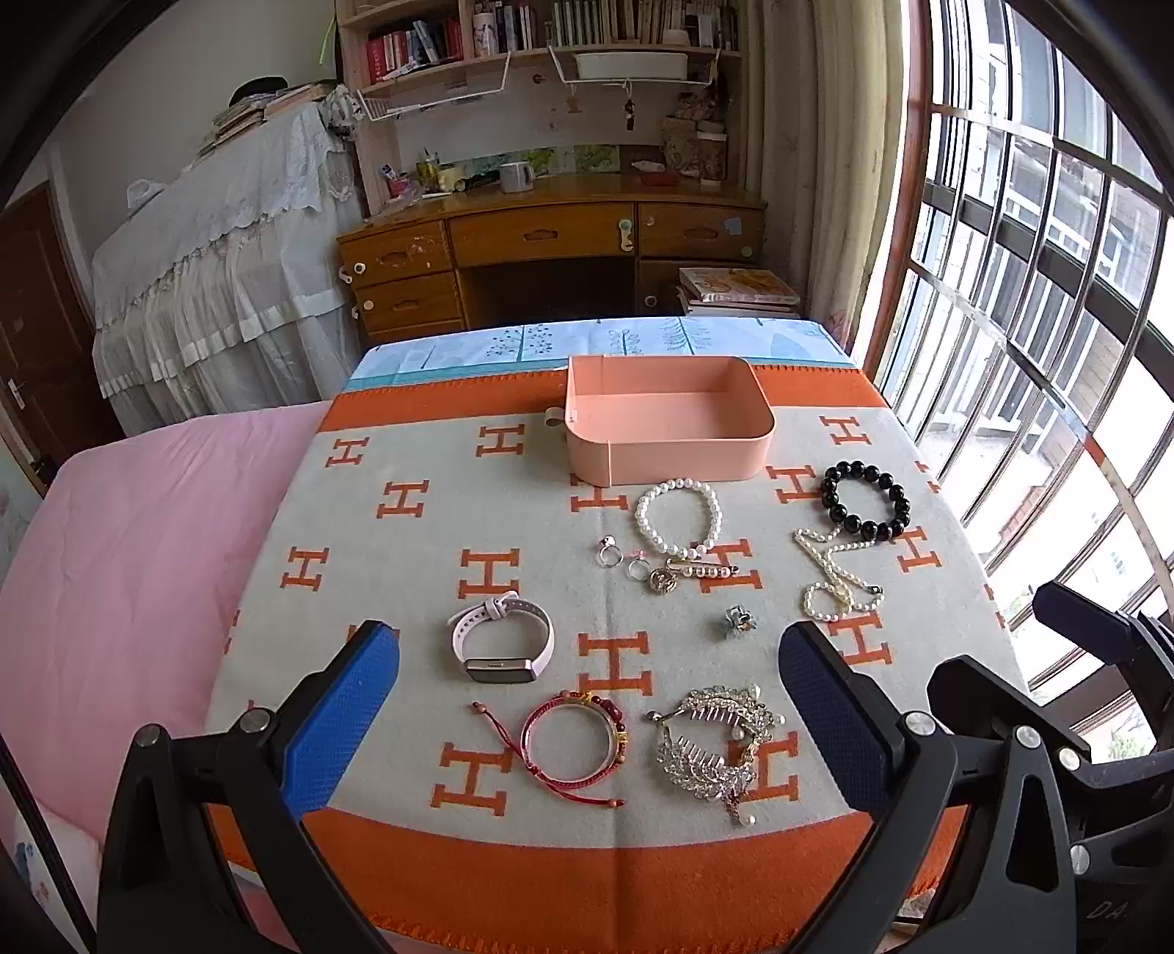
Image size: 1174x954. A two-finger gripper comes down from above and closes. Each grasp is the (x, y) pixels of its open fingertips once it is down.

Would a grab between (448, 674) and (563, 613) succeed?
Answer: Yes

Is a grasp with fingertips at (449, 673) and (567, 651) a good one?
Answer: Yes

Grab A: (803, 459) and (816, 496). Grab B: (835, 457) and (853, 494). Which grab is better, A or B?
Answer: B

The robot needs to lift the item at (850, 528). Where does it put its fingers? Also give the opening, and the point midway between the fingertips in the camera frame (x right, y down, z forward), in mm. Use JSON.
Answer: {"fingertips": [[880, 513], [915, 536]], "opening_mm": 39, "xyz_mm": [268, 23, 319]}

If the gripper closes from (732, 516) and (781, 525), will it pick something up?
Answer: No

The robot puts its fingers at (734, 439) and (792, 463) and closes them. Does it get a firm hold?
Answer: Yes

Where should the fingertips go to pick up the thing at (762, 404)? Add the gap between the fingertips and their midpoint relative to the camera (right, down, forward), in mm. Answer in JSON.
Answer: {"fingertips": [[737, 420], [777, 427]], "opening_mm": 39, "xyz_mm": [159, -68, 391]}

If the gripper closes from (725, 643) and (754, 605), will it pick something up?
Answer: Yes

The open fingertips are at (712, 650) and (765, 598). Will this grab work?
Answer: Yes

